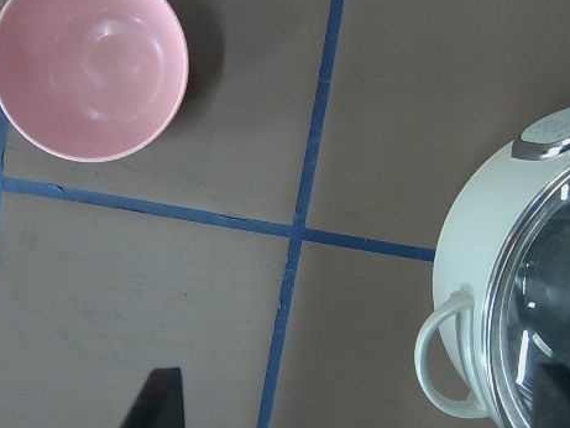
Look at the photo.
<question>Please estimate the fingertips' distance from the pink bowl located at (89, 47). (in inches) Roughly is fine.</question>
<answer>14 inches away.</answer>
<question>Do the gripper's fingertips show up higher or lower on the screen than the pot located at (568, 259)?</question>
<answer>The gripper's fingertips are lower in the image.</answer>
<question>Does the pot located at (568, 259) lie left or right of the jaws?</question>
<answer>Right, as far as I can tell.</answer>
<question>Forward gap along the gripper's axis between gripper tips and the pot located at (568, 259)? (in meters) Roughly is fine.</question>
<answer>Approx. 0.25 meters.</answer>
